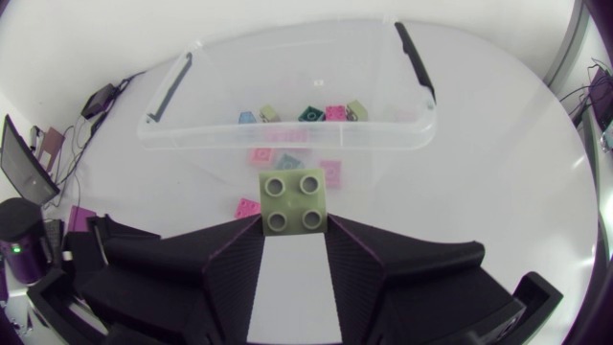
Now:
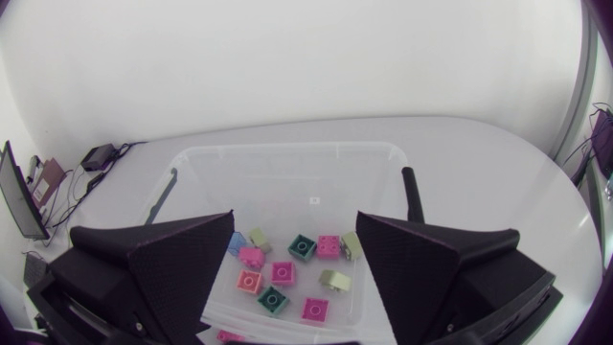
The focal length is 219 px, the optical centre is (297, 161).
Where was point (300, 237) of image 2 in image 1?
[309, 108]
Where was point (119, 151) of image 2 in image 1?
[118, 88]
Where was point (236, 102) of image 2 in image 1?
[234, 12]
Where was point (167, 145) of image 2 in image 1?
[167, 66]
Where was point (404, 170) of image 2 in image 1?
[397, 25]
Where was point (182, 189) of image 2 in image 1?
[197, 72]
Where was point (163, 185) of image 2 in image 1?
[178, 68]
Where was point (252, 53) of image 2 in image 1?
out of view
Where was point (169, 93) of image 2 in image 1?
[166, 17]
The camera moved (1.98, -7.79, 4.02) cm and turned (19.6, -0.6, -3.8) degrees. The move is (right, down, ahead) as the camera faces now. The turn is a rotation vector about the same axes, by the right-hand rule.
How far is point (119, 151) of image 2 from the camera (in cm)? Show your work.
Match in image 1: (118, 88)
Lens distortion: too large to triangulate
Depth ≈ 68.8 cm
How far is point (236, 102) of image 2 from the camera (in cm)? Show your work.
Match in image 1: (234, 12)
Lens distortion: too large to triangulate
Depth ≈ 57.9 cm
